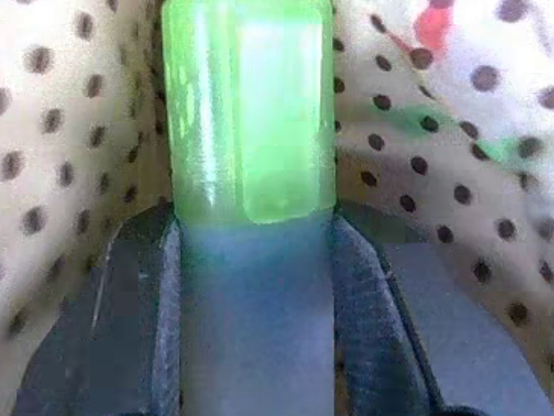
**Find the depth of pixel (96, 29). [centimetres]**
9.1 centimetres

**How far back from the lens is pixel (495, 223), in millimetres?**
95 millimetres

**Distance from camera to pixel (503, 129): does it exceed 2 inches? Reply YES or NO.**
YES

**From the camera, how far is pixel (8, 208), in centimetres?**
8.0 centimetres

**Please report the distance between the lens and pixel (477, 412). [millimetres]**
60 millimetres

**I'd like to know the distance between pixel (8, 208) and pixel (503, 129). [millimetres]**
69 millimetres

